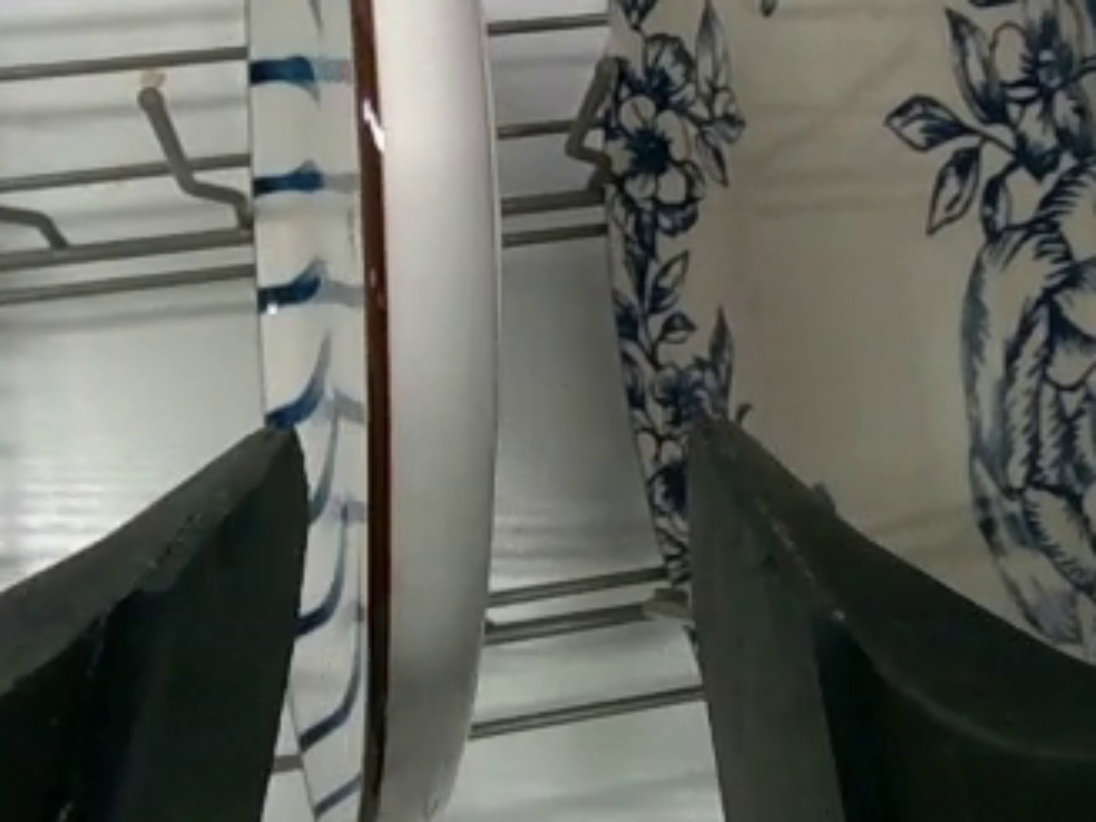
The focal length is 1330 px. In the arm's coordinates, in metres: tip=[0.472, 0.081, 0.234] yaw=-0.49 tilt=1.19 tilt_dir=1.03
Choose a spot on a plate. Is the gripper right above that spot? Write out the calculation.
Plate: at (369, 65)
Going straight down, the gripper lands at: (494, 454)
Gap right in the image ≈ -0.014 m
Gap up in the image ≈ 0.033 m
Image right, in the arm's axes = (cos(yaw), sin(yaw)) = (cos(-0.49), sin(-0.49)) = (0.882, -0.471)
Image up, in the arm's axes = (-sin(yaw), cos(yaw)) = (0.471, 0.882)
Move = gap right * image right + gap up * image up = -0.014 * (0.882, -0.471) + 0.033 * (0.471, 0.882) = (0.003, 0.036) m
Target = tip + move = (0.472, 0.081) + (0.003, 0.036) = (0.475, 0.117) m
Length of the move = sqrt(0.003^2 + 0.036^2) = 0.036 m
Lined up (within 0.02 m)? 0.036 >= 0.02, so no
